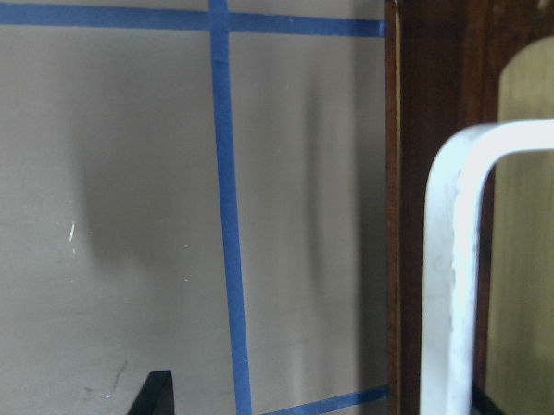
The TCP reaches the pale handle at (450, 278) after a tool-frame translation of 0.046m to the right, 0.042m up and 0.018m back.
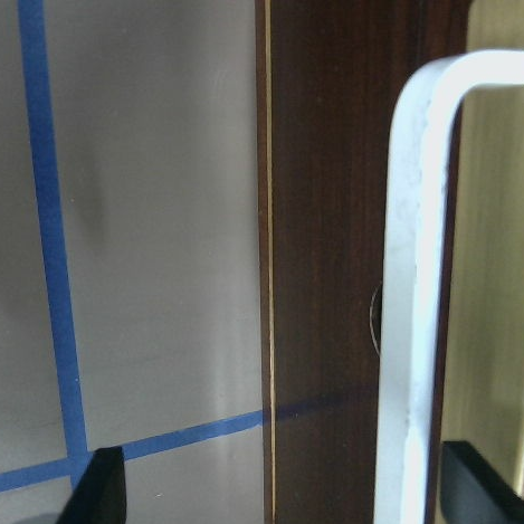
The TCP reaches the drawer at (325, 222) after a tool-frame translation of 0.024m to the right, 0.070m up and 0.072m forward.
